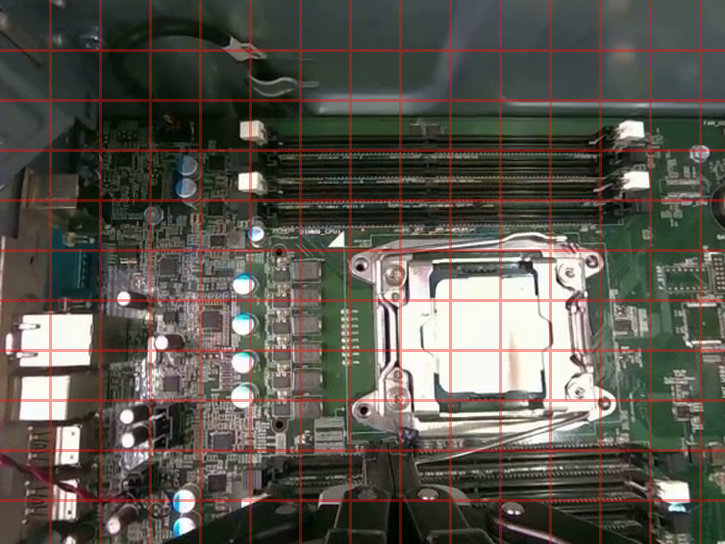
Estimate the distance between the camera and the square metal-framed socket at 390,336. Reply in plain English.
Measured from the camera, the square metal-framed socket at 390,336 is 18.8 centimetres away.

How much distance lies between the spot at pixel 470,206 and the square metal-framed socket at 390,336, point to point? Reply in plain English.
From the spot at pixel 470,206 to the square metal-framed socket at 390,336 it is 6.2 centimetres.

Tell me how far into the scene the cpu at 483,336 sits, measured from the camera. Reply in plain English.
The cpu at 483,336 sits 18.5 centimetres from the camera.

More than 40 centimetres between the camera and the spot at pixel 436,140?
nope

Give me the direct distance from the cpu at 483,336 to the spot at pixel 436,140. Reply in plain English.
From the cpu at 483,336 to the spot at pixel 436,140 it is 8.1 centimetres.

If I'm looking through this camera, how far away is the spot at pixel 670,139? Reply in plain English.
The spot at pixel 670,139 lies at roughly 20.9 centimetres from the camera.

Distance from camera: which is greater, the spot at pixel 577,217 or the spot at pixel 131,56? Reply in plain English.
When the spot at pixel 577,217 and the spot at pixel 131,56 are compared by camera distance, the farther is the spot at pixel 577,217.

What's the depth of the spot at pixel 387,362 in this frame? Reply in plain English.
The depth at the spot at pixel 387,362 is 18.7 centimetres.

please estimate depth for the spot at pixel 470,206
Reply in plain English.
The spot at pixel 470,206 appears at a camera distance of 19.8 centimetres.

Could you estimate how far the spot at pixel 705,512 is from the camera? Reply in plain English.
The estimated depth of the spot at pixel 705,512 from the camera is 18.8 centimetres.

